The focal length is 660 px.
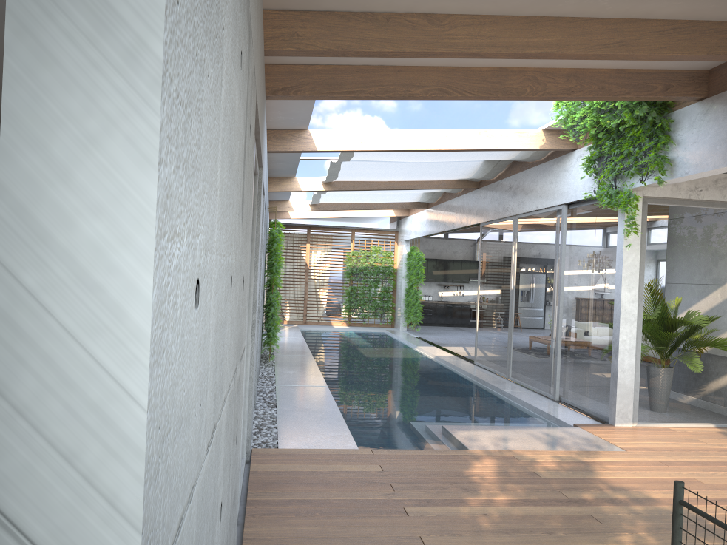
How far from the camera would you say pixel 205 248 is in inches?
42.3

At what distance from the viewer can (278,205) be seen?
16589 millimetres

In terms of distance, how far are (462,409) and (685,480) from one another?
11.0 ft

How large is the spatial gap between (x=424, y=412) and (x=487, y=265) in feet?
15.4

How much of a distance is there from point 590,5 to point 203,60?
4333mm

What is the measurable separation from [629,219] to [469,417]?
2984mm

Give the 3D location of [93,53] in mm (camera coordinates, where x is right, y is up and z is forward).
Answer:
(-244, 198, 595)

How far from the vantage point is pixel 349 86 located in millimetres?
5714

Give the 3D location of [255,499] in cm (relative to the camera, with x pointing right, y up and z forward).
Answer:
(-75, -158, 457)

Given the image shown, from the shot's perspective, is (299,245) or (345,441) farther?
(299,245)

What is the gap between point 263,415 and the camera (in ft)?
23.9

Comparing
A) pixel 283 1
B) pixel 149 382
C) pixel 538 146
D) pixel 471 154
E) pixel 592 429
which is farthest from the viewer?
pixel 471 154

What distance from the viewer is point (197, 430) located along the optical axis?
1.06m

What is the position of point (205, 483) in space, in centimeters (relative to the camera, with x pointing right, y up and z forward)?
(-31, -41, 128)

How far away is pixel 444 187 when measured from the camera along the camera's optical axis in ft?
42.2

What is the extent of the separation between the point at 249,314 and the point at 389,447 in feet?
6.87

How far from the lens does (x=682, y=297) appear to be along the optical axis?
25.2 ft

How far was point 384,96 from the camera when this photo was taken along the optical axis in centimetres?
577

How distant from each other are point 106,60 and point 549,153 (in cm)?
971

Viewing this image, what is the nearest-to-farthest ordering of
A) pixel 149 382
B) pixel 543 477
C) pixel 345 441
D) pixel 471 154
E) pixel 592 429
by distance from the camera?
pixel 149 382 → pixel 543 477 → pixel 345 441 → pixel 592 429 → pixel 471 154

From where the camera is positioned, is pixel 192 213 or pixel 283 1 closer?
pixel 192 213

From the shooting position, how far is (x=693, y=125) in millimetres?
6343

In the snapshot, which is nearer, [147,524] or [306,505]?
[147,524]
